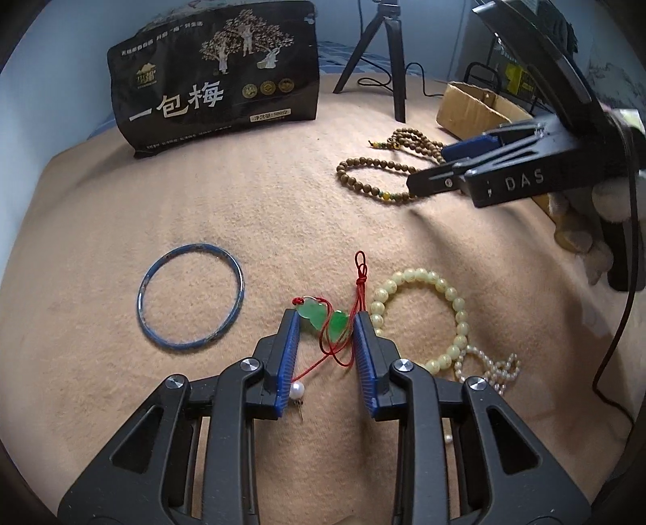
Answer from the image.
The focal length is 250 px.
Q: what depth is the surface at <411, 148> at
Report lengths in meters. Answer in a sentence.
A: Seen from the camera, the surface at <411, 148> lies at a depth of 0.228 meters.
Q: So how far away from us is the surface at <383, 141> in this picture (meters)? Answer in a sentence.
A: The distance between the lens and the surface at <383, 141> is 0.235 meters.
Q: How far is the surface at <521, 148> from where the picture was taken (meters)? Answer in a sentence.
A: The camera is separated from the surface at <521, 148> by 0.094 meters.
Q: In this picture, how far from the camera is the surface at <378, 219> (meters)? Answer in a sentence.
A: The distance from the camera to the surface at <378, 219> is 0.166 meters.
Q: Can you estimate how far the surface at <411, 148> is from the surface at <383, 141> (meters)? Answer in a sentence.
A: The distance of the surface at <383, 141> from the surface at <411, 148> is about 0.030 meters.
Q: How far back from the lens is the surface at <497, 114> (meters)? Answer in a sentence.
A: Relative to the camera, the surface at <497, 114> sits at a depth of 0.183 meters.
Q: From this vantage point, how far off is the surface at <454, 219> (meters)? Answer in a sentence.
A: As far as I can tell, the surface at <454, 219> is 0.171 meters from the camera.
